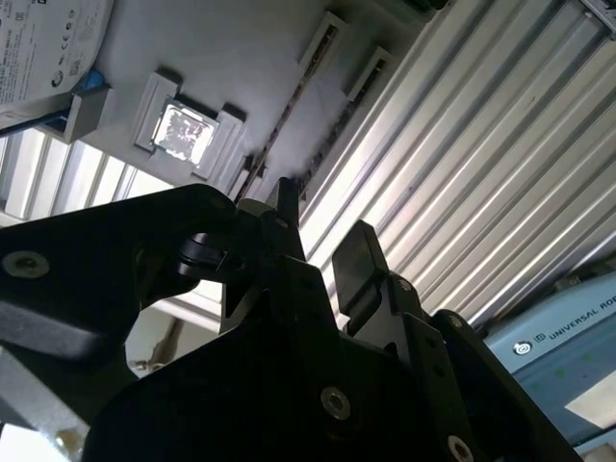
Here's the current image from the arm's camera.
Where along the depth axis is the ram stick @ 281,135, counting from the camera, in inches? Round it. Depth: 11 inches.
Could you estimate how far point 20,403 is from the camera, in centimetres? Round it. Roughly 6 centimetres from the viewpoint.
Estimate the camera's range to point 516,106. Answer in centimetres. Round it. The depth is 27 centimetres.
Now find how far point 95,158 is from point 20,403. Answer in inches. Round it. I get 10 inches.
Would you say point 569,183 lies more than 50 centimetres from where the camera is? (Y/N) N
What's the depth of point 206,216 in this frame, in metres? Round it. Its depth is about 0.10 metres.
